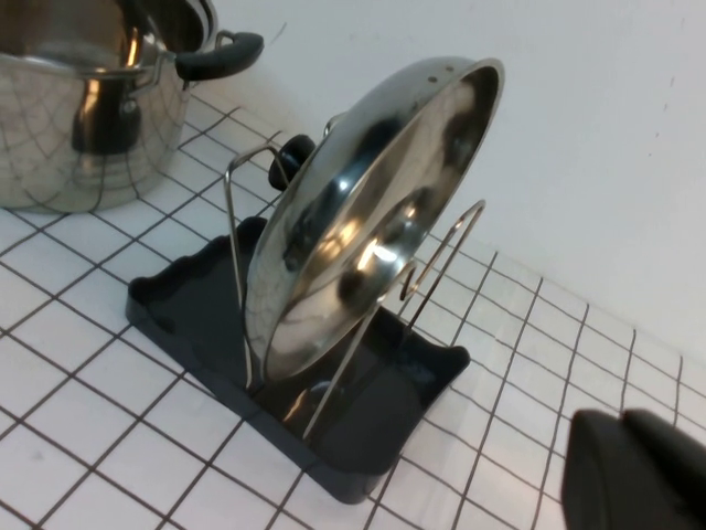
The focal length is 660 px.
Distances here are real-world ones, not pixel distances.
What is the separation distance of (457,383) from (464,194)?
0.684 feet

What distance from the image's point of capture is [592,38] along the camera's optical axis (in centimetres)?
52.1

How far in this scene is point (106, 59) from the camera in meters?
0.592

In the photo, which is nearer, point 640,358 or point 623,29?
point 623,29

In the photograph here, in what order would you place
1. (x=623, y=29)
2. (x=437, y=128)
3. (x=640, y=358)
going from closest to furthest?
(x=437, y=128), (x=623, y=29), (x=640, y=358)

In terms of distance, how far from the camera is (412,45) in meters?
0.579

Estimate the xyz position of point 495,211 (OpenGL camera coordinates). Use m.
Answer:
(0.142, 0.068, -0.634)

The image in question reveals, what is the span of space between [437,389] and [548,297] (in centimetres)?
19.6

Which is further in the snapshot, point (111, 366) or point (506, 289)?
point (506, 289)

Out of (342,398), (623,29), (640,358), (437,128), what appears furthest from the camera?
(640,358)

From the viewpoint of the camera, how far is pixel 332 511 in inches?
15.53

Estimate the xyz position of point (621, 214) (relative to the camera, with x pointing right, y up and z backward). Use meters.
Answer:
(0.242, 0.060, -0.590)

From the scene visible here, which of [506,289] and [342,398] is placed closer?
[342,398]

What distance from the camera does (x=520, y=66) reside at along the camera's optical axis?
55.3 centimetres

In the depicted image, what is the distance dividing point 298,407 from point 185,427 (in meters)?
0.074

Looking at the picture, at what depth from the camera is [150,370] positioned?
0.419 m

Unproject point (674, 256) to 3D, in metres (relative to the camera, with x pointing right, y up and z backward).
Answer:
(0.290, 0.023, -0.594)

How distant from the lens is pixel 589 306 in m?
0.644

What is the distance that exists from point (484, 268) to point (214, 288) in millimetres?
270

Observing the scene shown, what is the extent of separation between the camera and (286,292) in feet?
1.028

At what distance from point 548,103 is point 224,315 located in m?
0.323

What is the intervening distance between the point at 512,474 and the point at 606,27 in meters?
0.344

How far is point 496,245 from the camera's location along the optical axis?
653 millimetres
